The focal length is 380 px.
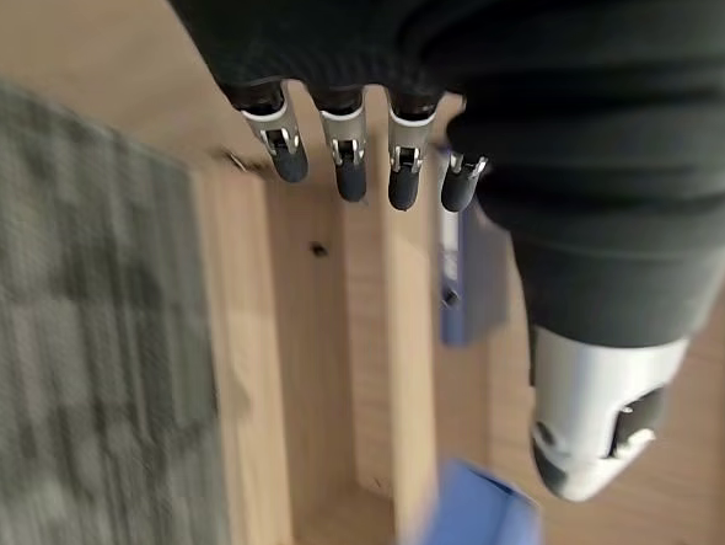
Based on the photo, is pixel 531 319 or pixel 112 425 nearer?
pixel 531 319

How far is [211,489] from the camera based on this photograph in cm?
73.8

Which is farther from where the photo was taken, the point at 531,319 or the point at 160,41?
the point at 160,41

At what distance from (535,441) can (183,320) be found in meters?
0.725

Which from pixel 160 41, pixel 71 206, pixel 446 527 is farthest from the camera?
pixel 71 206

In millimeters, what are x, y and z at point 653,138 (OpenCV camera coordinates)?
(34, -16, 45)

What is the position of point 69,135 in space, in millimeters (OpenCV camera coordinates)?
(-420, -194, 584)

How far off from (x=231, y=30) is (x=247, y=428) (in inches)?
30.40

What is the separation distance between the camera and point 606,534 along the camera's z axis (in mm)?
638

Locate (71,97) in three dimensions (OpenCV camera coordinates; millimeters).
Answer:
(-370, -221, 521)

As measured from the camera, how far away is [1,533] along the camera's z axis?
0.501 m

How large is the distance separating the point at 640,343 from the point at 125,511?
807 mm

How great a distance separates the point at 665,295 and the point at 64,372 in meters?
0.720

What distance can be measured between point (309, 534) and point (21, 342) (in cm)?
67.1

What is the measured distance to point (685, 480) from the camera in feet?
1.862

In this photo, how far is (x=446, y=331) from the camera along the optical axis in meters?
0.542

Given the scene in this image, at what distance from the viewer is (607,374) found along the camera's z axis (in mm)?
63

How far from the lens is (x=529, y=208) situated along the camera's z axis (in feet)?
0.201

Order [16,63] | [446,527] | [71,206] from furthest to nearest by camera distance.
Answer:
[71,206] → [16,63] → [446,527]

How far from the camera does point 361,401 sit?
0.953 m

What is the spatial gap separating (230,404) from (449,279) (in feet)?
1.603

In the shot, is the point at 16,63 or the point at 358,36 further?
the point at 16,63

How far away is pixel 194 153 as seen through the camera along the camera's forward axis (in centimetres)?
63.0
